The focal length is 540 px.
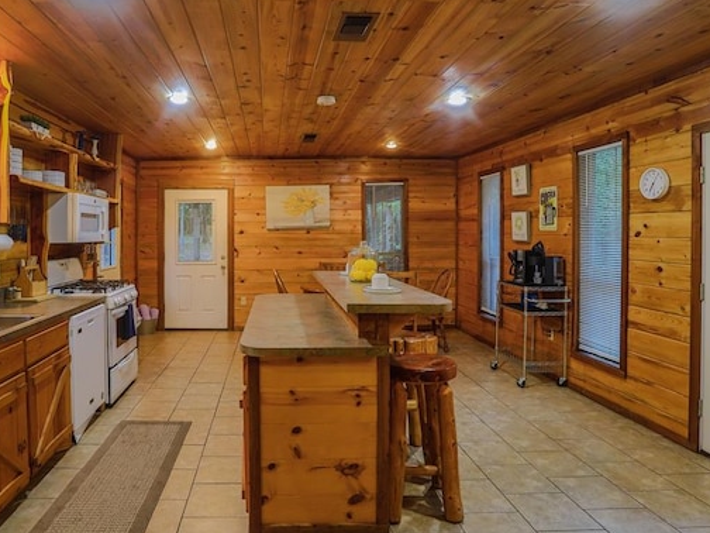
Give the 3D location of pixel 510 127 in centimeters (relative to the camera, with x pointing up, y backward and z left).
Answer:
(132, -522, -148)

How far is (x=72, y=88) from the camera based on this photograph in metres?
3.63

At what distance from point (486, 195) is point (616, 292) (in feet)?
8.89

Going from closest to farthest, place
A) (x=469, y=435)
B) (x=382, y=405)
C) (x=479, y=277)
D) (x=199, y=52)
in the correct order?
(x=382, y=405)
(x=199, y=52)
(x=469, y=435)
(x=479, y=277)

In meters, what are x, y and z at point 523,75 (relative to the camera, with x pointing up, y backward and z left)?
(1.22, -3.51, -1.08)

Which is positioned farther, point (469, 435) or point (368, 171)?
point (368, 171)

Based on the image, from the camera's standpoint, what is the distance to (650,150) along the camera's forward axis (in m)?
3.68

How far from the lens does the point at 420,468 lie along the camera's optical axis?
2587mm

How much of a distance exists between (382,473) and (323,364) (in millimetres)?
547

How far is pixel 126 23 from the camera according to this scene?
2565mm

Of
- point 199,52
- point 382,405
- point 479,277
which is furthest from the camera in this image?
point 479,277

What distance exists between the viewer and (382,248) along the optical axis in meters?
7.46

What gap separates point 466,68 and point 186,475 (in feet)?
9.50

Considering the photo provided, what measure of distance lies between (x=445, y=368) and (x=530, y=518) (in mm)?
809

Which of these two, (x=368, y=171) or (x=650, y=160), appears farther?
(x=368, y=171)

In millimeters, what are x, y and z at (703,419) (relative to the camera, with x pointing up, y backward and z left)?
(-906, -3243, -2064)

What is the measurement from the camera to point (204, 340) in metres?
6.62

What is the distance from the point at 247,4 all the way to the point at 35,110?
2.48 m

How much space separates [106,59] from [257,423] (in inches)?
88.4

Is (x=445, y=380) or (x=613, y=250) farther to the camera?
(x=613, y=250)

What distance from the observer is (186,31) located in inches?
105

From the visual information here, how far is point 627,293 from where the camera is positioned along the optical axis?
391 centimetres

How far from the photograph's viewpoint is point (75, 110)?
168 inches
